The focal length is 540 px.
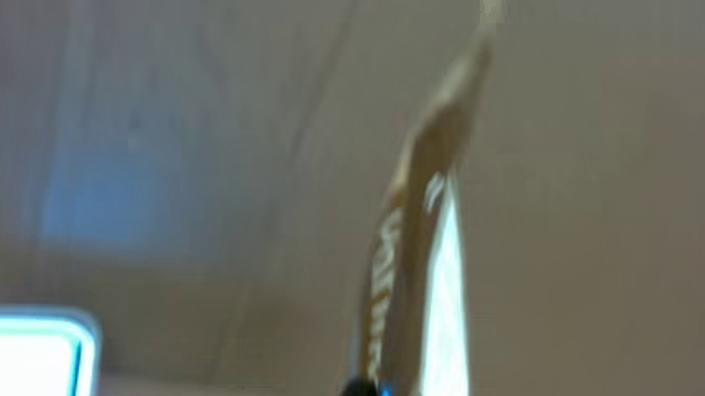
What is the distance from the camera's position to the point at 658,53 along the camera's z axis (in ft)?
1.09

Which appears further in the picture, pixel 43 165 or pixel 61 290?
pixel 61 290

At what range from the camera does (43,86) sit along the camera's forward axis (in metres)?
0.33

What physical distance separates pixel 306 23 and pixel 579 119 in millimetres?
196

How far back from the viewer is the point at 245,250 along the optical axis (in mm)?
410

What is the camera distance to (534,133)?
36.9 centimetres

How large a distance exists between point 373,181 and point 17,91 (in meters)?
0.23

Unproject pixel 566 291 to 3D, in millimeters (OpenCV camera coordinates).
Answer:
(188, 82, 454)

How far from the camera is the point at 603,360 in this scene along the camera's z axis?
0.50 metres

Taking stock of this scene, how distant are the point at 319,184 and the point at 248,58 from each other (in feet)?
0.33

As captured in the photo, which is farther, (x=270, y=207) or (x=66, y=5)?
(x=270, y=207)

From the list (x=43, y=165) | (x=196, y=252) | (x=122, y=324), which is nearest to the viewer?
(x=43, y=165)

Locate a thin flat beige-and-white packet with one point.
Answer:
(424,230)

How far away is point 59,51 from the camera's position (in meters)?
0.32

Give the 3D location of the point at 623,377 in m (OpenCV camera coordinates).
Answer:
(0.275, 0.182, 0.517)

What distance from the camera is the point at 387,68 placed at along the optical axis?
1.101 ft

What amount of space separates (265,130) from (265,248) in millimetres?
100

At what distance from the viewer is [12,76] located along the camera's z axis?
32.5cm
